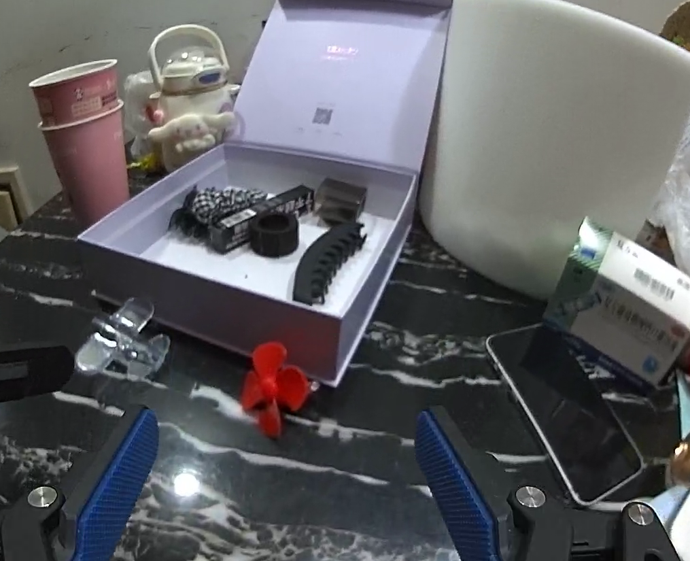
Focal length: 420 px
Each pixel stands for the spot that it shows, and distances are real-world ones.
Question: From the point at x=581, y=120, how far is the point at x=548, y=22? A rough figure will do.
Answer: I'd say 7 cm.

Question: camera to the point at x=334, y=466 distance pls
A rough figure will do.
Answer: Looks like 22 cm.

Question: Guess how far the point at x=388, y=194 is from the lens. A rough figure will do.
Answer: Roughly 41 cm.

